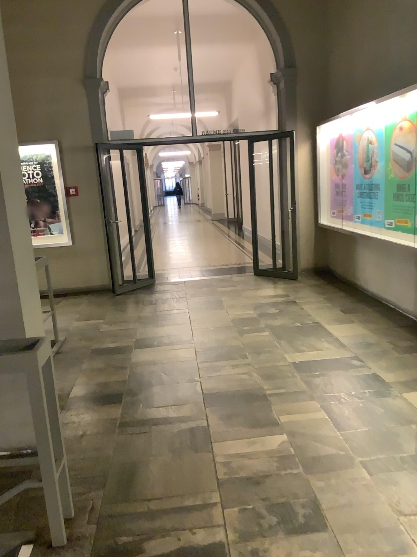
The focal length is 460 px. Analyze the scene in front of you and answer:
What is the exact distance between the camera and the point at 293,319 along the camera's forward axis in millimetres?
4922

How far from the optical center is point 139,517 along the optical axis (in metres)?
2.15

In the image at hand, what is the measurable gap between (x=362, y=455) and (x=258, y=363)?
1.42 meters

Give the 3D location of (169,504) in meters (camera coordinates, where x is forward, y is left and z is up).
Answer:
(2.23, 0.18, -1.11)

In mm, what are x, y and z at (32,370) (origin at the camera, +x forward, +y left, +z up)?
(2018, 761, -423)

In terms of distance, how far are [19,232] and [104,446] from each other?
134cm

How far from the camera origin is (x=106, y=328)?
4957mm

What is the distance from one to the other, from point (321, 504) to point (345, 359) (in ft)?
5.95

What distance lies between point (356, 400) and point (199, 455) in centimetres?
116

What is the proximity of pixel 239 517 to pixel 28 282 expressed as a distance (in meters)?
1.66

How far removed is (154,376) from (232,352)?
0.77 m

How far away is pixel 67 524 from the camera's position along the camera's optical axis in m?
2.13

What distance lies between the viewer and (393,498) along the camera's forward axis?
2158mm

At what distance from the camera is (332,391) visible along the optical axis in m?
3.26

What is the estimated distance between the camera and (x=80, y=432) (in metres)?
2.92

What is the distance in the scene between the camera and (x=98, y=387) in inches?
141

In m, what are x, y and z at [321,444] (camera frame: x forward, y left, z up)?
(2.63, -0.65, -0.97)

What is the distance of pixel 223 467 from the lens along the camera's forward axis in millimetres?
2484
